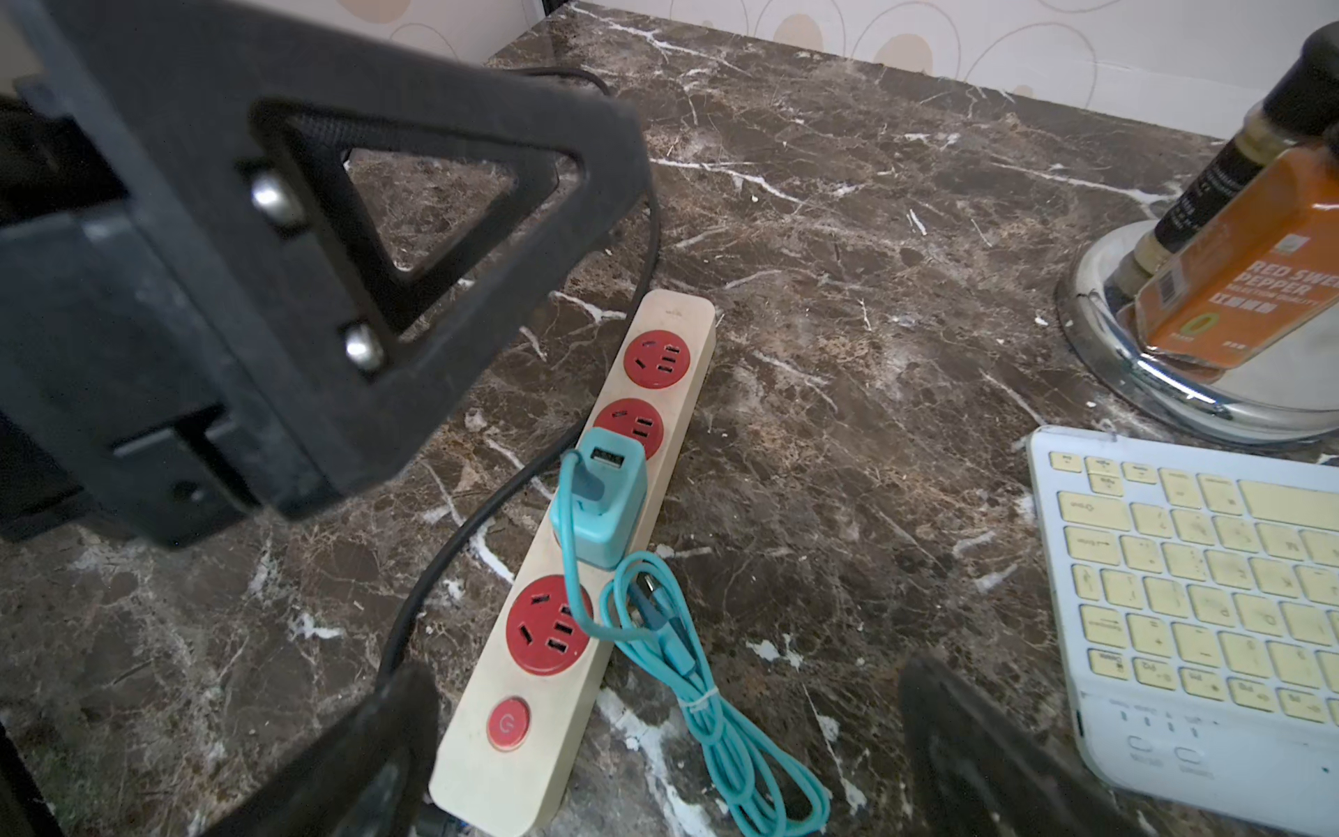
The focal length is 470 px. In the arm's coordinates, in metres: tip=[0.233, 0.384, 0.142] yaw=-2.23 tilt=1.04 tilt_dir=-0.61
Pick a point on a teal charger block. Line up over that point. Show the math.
Teal charger block: pixel (611, 472)
Where the gripper would land: (695, 711)
Error right in the picture ≈ -0.026 m
Error up in the picture ≈ 0.070 m
Picture right, in the arm's axes = (cos(yaw), sin(yaw)) = (cos(-2.23), sin(-2.23)) = (-0.612, -0.790)
Picture up, in the arm's axes = (-sin(yaw), cos(yaw)) = (0.790, -0.612)
Move = error right × picture right + error up × picture up = -0.026 × (-0.612, -0.790) + 0.070 × (0.790, -0.612) = (0.071, -0.022) m
Goal = tip + move = (0.233, 0.384) + (0.071, -0.022) = (0.304, 0.362) m
Distance to move = √(0.071² + (-0.022)²) = 0.074 m
Lined up to begin with (within 0.02 m)? 0.074 ≥ 0.02, so no
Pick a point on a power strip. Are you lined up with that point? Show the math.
Power strip: pixel (523, 710)
Where the gripper would land: (695, 711)
Error right in the picture ≈ -0.066 m
Error up in the picture ≈ 0.000 m
Picture right, in the arm's axes = (cos(yaw), sin(yaw)) = (cos(-2.23), sin(-2.23)) = (-0.612, -0.790)
Picture up, in the arm's axes = (-sin(yaw), cos(yaw)) = (0.790, -0.612)
Move = error right × picture right + error up × picture up = -0.066 × (-0.612, -0.790) + 0.000 × (0.790, -0.612) = (0.040, 0.052) m
Goal = tip + move = (0.233, 0.384) + (0.040, 0.052) = (0.273, 0.436) m
Distance to move = √(0.040² + 0.052²) = 0.066 m
Lined up (within 0.02 m)? 0.066 ≥ 0.02, so no
